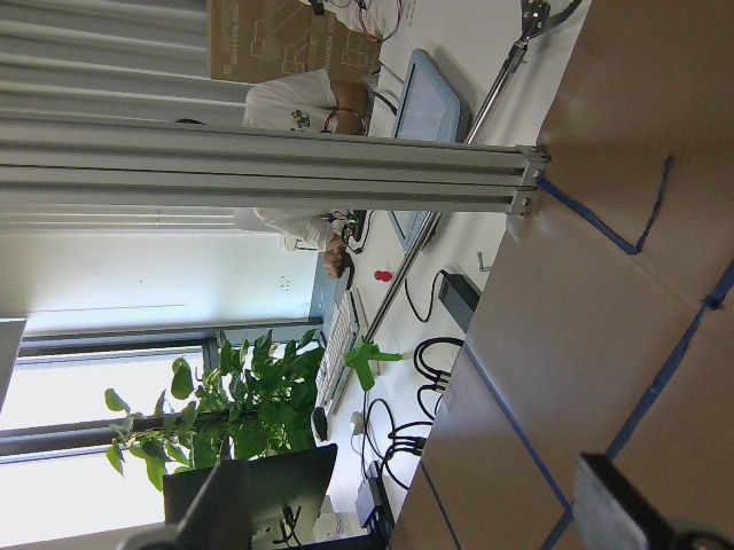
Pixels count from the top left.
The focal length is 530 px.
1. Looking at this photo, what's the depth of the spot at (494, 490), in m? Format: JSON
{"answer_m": 0.631}
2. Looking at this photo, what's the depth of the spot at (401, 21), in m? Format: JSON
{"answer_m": 1.018}
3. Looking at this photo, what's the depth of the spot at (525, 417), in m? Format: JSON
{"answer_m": 0.570}
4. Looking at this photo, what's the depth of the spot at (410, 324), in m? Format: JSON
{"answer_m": 1.014}
